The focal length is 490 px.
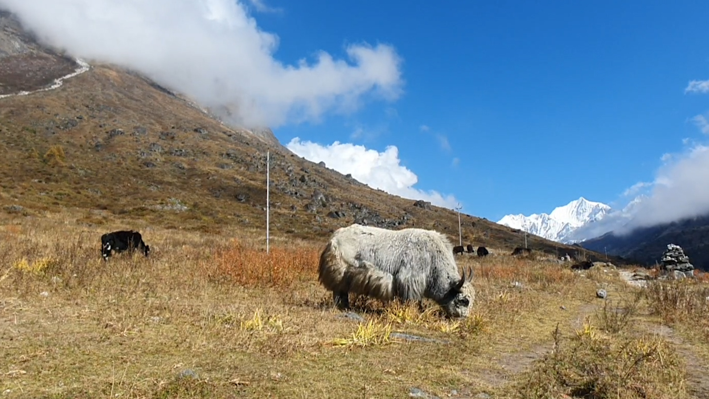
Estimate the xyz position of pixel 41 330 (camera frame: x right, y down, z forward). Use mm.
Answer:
(-4412, 1842, 6879)

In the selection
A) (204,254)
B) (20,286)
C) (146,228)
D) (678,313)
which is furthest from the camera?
(146,228)

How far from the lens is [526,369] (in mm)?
6809

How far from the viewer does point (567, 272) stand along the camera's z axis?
2523cm

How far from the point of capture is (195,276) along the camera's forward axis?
43.9 feet

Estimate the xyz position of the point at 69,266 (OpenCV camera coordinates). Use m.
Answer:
(-7.16, 1.69, 12.23)

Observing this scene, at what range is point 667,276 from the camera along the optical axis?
2222cm

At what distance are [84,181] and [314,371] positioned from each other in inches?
2588

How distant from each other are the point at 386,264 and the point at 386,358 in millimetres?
4147

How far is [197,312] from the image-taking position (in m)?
8.87

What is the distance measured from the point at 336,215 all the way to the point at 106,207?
34.5 m

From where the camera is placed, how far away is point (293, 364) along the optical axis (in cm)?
619

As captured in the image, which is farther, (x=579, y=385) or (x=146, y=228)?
(x=146, y=228)

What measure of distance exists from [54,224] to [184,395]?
31923 millimetres

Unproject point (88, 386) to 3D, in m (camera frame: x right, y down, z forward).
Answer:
(-2.65, 1.86, 4.85)

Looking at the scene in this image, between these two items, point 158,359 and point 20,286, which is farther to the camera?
point 20,286

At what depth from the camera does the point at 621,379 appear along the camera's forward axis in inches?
222

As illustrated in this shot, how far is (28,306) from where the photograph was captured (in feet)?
27.0

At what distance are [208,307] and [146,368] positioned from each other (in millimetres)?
3904

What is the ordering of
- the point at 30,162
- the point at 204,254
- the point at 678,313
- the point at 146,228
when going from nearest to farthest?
the point at 678,313, the point at 204,254, the point at 146,228, the point at 30,162

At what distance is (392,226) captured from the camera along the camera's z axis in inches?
3039

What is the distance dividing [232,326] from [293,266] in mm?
8503
